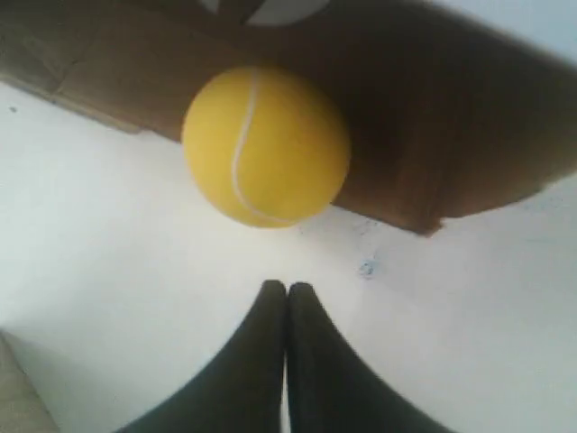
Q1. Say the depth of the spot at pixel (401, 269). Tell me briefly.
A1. Roughly 180 millimetres from the viewpoint.

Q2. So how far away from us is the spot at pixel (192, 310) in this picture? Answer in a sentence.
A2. It's 173 millimetres away.

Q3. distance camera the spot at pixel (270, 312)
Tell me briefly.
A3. 97 millimetres from the camera.

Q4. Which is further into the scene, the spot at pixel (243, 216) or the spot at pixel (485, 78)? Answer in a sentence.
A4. I'd go with the spot at pixel (485, 78).

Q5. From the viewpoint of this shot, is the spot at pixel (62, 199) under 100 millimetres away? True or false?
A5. False.

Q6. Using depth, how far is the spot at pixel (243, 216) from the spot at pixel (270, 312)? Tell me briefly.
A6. approx 52 millimetres

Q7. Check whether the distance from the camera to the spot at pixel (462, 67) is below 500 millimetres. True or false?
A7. True.

